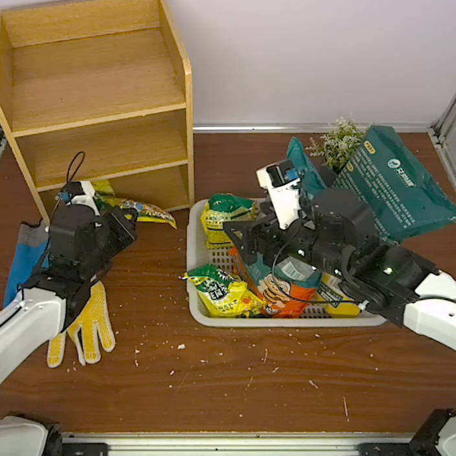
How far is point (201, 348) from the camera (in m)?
0.880
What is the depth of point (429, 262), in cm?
55.4
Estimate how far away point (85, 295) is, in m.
0.678
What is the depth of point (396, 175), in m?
0.776
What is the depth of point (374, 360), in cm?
86.3
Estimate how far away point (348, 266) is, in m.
0.578
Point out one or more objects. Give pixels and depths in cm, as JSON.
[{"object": "artificial green plant", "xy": [336, 147], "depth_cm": 96.7}]
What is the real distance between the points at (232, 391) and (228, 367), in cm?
4.0
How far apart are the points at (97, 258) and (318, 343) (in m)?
0.452
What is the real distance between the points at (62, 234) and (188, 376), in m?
0.379
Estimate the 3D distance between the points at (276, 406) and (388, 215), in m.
0.380
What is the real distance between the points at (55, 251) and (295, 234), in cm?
34.1
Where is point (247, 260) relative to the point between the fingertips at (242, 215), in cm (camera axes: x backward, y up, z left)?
8.2, -5.7, 0.2
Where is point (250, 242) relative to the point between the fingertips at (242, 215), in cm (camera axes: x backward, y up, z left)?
9.8, -2.9, 0.0
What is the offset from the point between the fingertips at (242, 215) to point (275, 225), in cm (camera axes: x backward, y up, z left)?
10.0, -0.4, -3.5
